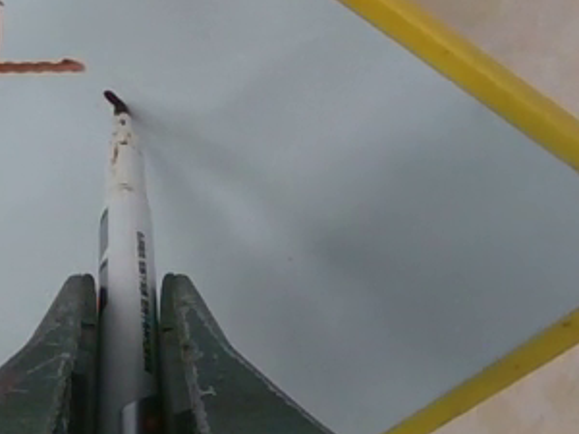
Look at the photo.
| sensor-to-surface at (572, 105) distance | 16 inches |
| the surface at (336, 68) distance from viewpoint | 7 inches |
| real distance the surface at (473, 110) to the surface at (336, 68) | 1 inch |
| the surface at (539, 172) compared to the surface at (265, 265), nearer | The surface at (539, 172) |
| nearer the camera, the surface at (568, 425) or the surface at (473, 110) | The surface at (473, 110) |
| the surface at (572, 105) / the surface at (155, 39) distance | 11 inches |
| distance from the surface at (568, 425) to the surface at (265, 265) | 10 inches |
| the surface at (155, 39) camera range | 7 inches |
